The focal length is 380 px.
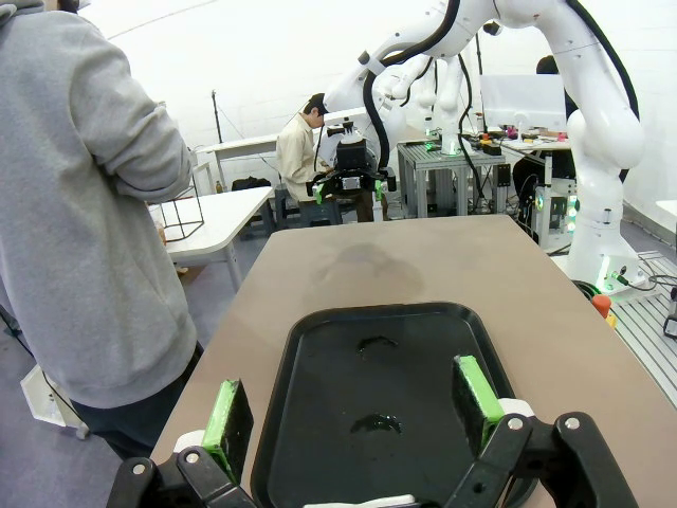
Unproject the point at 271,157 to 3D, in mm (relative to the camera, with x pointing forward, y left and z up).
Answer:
(3378, 629, 946)

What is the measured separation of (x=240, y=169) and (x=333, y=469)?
340.5 cm

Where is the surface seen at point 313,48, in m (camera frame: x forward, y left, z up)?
(3.147, 0.244, 1.951)

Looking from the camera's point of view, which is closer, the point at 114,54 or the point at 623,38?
the point at 114,54

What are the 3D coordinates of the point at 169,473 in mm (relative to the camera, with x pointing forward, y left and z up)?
(93, 50, -63)

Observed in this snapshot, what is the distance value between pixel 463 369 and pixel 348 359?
0.369m

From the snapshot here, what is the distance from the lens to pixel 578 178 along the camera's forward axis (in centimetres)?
70.0

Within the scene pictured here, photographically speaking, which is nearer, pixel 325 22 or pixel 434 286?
pixel 434 286

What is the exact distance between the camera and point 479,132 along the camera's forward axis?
2.570 metres

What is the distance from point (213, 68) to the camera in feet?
10.613

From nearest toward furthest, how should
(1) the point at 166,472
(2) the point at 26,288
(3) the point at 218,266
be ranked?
1. (1) the point at 166,472
2. (2) the point at 26,288
3. (3) the point at 218,266

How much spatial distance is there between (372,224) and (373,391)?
1.758 feet

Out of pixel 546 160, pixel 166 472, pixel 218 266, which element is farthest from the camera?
pixel 218 266

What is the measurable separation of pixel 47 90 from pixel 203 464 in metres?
0.455

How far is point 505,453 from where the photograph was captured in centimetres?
8.3

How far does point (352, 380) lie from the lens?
444 millimetres

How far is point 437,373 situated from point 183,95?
3811 millimetres

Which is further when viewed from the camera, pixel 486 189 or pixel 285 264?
pixel 486 189

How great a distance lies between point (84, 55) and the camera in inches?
13.63

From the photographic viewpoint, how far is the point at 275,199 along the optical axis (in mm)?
3177

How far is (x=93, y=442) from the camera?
48.18 inches

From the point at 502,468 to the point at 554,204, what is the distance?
275.7 cm

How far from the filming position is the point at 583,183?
2.232 feet
